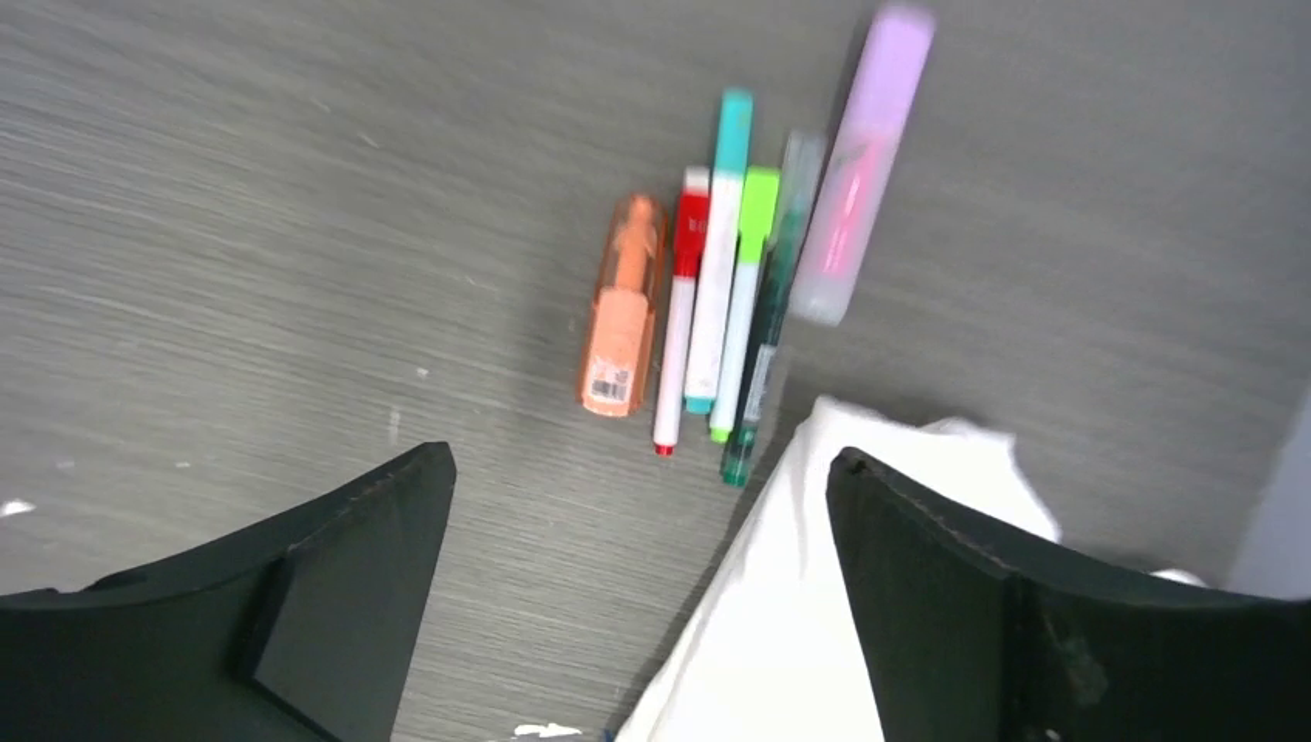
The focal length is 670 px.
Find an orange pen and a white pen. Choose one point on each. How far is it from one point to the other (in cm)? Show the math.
Orange pen: pixel (616, 351), depth ~ 25.8 cm
White pen: pixel (735, 115), depth ~ 25.2 cm
Offset across the image ~ 10.0 cm
Depth offset = 25.8 - 25.2 = 0.6 cm
Distance = sqrt(offset across the image**2 + depth offset**2) = sqrt(10.0**2 + 0.6**2) = 10.0 cm
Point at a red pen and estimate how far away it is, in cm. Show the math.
Location: (694, 204)
Edge pixels: (666, 455), (698, 166)
Apparent size = sqrt((698 - 666)**2 + (455 - 166)**2) = 291 px
Physical size ~ 11.4 cm
Depth = focal length * physical size / apparent size = 670 * 11.4 / 291 = 26.2 cm
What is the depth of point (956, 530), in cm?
9.3
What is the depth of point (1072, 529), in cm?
29.9
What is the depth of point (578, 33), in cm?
25.3
